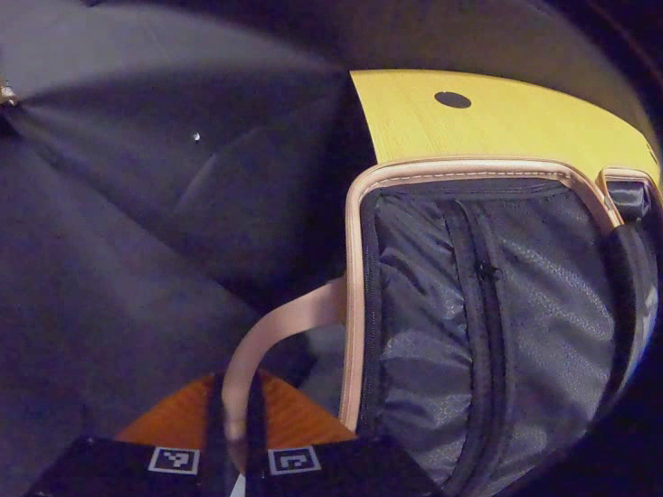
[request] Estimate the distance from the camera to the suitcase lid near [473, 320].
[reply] Roughly 147 millimeters
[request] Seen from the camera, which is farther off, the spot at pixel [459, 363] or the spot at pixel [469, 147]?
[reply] The spot at pixel [469, 147]
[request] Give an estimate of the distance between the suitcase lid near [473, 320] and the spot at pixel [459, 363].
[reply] Roughly 28 millimeters
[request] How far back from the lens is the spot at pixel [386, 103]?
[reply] Roughly 382 millimeters
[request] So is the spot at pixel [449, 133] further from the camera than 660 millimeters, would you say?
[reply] No
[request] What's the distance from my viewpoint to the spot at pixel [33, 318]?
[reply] Roughly 197 millimeters
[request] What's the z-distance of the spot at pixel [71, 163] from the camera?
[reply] Roughly 235 millimeters
